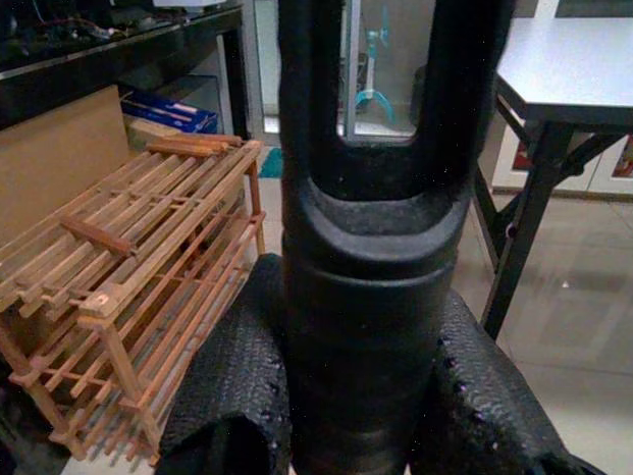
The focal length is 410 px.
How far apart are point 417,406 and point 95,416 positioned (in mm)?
1002

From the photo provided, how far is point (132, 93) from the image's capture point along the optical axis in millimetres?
1141

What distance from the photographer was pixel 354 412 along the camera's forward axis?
6.1 cm

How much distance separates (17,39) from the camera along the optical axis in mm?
828

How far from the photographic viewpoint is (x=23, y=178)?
0.71 meters

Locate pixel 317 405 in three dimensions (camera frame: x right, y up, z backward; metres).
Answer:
(0.000, -0.026, -0.063)

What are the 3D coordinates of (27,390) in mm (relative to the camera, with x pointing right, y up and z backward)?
(-496, -263, -689)

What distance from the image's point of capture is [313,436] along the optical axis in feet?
0.22

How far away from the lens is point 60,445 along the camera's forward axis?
80.4cm

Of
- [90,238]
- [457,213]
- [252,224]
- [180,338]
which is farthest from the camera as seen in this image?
[252,224]

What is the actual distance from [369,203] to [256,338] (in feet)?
0.09

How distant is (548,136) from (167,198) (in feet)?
2.08

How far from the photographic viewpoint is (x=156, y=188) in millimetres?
809

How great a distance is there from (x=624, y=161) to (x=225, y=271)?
4.923 feet

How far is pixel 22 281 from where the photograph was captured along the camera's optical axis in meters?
0.59

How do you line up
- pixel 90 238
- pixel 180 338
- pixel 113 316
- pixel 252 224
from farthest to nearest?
pixel 252 224, pixel 180 338, pixel 90 238, pixel 113 316

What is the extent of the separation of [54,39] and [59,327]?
59.3 centimetres

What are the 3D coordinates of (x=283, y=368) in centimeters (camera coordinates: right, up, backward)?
(-0.5, -2.0, -6.2)

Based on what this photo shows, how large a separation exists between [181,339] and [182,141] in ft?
1.54

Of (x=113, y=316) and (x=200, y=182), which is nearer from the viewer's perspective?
(x=113, y=316)

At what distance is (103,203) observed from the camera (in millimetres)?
781

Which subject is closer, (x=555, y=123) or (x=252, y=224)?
(x=555, y=123)

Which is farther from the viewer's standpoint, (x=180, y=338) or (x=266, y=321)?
(x=180, y=338)
